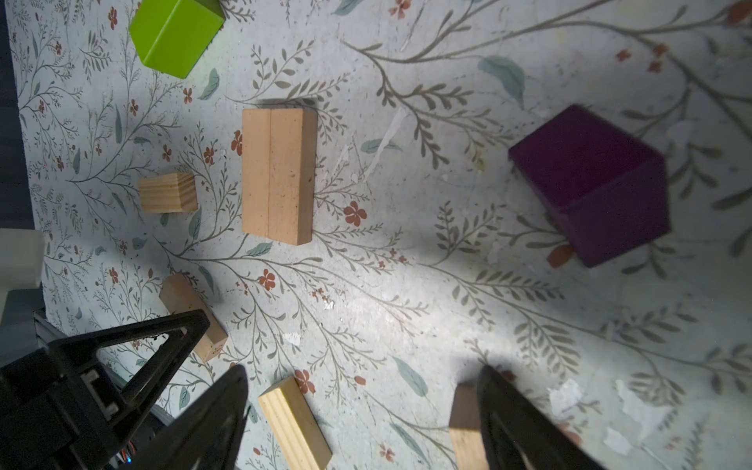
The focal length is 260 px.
**Distance of the purple block at pixel (590, 183) from the lens?
(A) 234 mm (B) 385 mm (C) 86 mm (D) 142 mm**
(C) 86 mm

**What's the planar correction from the current tool axis to the purple block at pixel (590, 183)?
(A) 76 mm to the right; 61 mm up (B) 76 mm to the left; 61 mm down (C) 76 mm to the right; 61 mm down (D) 76 mm to the left; 61 mm up**
(A) 76 mm to the right; 61 mm up

